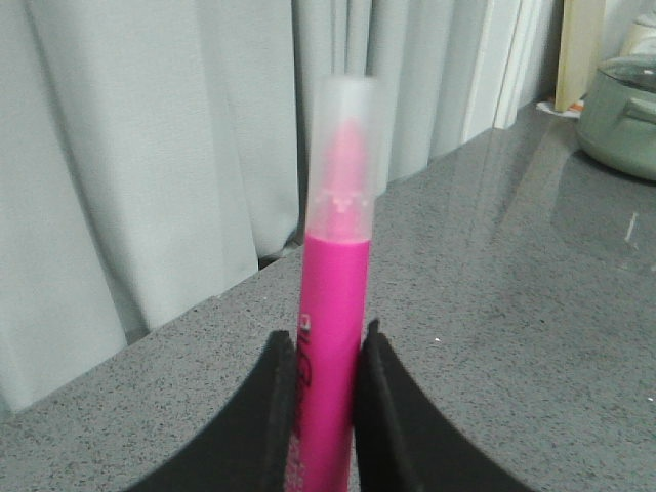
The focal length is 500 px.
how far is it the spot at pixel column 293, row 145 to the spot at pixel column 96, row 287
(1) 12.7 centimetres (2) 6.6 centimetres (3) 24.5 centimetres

(3)

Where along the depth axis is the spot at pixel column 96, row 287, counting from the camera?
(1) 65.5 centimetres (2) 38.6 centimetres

(2)

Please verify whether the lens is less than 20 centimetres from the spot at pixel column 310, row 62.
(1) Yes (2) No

(2)

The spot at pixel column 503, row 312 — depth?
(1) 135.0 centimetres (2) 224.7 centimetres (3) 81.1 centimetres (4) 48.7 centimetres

(4)

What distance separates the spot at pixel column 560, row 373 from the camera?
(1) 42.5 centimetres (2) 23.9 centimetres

(1)

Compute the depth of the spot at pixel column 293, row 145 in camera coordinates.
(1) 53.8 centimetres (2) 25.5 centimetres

(1)

